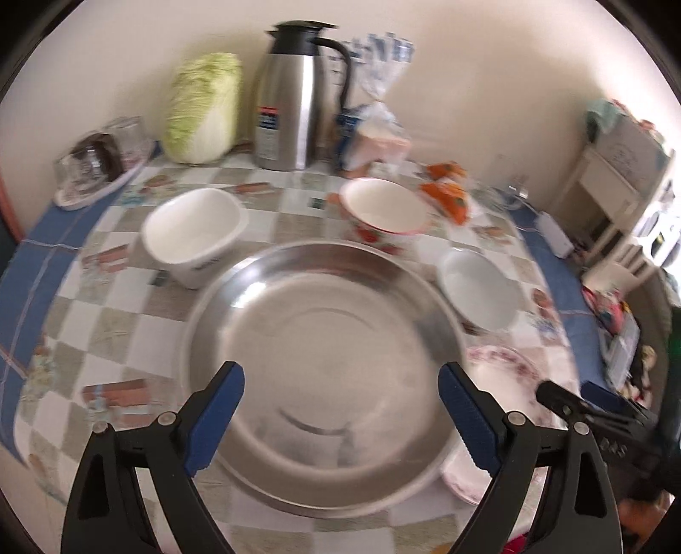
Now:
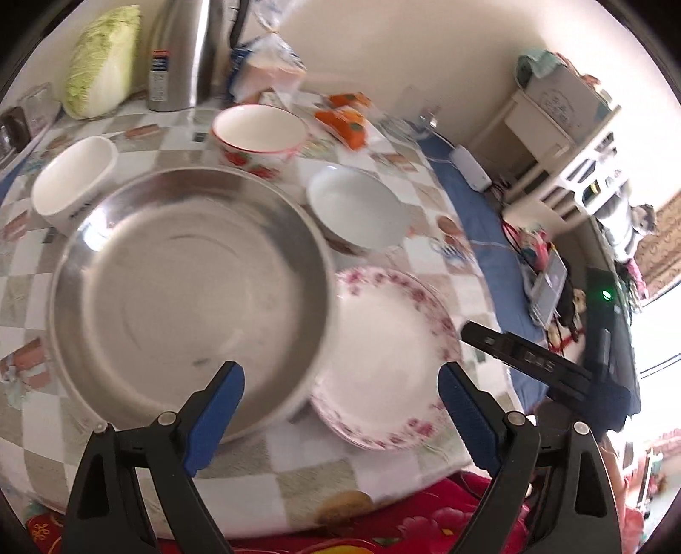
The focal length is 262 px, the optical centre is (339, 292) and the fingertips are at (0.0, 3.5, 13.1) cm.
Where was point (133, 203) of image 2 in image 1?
[272, 269]
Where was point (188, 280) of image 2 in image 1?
[332, 353]
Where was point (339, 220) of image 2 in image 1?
[461, 301]
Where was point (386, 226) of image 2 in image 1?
[498, 306]
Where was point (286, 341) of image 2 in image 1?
[424, 416]
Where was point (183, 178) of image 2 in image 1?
[325, 252]
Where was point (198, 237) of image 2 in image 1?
[339, 312]
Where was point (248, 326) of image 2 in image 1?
[389, 400]
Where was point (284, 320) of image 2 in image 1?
[423, 396]
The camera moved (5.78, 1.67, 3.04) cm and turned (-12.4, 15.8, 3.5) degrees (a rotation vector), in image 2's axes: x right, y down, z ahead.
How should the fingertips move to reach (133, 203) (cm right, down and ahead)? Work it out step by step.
Same point in image 1: (272, 269)
Lens distortion: too large to triangulate
Depth by eye ~ 16.3 cm
Right of the camera ~ -17.7 cm
Down from the camera ~ -7.7 cm
Offset = (right, down, depth) - fingertips = (-17.7, -7.7, 16.3) - (0.0, 3.5, 13.1) = (-17.7, -11.2, 3.2) cm
Would the fingertips close on that exact spot? no
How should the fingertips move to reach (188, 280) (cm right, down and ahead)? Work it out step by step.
Same point in image 1: (332, 353)
Lens distortion: too large to triangulate
Depth by eye ~ 18.5 cm
Right of the camera ~ -12.2 cm
Down from the camera ~ -1.0 cm
Offset = (right, down, depth) - fingertips = (-12.2, -1.0, 18.5) - (0.0, 3.5, 13.1) = (-12.2, -4.5, 5.4) cm
Would the fingertips close on that exact spot? no
